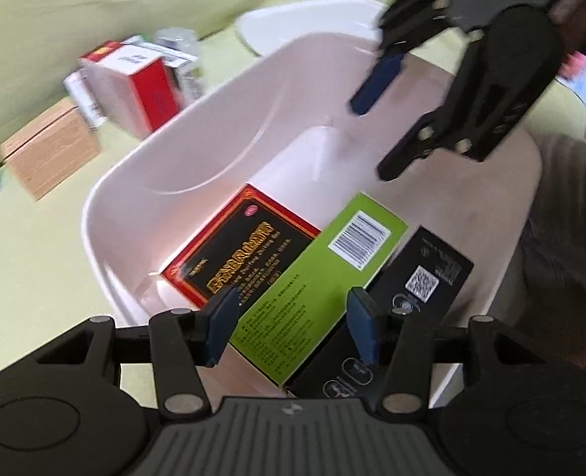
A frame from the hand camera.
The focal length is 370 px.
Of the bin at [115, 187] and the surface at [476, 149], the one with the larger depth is the bin at [115, 187].
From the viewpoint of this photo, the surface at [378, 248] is 20.4 cm away.
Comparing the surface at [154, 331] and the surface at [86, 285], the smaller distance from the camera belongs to the surface at [154, 331].
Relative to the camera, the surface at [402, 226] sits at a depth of 21.1 cm.
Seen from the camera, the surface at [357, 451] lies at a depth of 4.8 cm.
